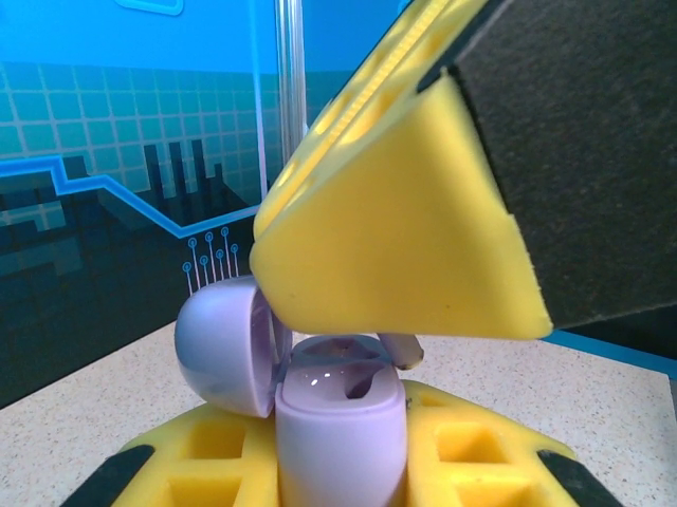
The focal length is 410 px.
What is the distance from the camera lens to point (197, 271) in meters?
0.73

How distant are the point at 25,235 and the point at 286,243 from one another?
58.7 centimetres

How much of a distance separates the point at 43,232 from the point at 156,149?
0.20 metres

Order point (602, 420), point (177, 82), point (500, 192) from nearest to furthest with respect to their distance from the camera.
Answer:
point (500, 192)
point (602, 420)
point (177, 82)

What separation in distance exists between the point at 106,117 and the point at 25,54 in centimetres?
10.7

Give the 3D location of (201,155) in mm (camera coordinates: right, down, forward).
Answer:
(-232, -165, 698)

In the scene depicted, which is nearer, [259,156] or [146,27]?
[146,27]

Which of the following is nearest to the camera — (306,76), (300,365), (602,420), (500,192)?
(500,192)

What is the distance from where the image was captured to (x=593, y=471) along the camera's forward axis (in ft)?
1.36

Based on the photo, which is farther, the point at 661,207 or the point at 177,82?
the point at 177,82

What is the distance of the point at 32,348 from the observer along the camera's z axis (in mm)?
530

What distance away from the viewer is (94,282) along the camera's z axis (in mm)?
583

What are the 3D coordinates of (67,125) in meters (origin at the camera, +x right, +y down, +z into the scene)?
(-0.346, -0.163, 0.520)

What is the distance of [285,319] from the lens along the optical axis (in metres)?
0.06

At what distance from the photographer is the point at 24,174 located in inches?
19.37

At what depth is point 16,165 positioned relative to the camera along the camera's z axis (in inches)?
19.03

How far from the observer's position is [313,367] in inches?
2.68

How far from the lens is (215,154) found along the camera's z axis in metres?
0.72

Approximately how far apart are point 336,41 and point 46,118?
1.609 ft

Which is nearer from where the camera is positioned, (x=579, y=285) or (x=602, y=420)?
(x=579, y=285)

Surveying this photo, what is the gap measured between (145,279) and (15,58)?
328 mm

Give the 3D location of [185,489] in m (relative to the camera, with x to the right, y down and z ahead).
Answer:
(-0.021, 0.032, 0.055)

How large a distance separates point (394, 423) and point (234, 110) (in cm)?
76.1
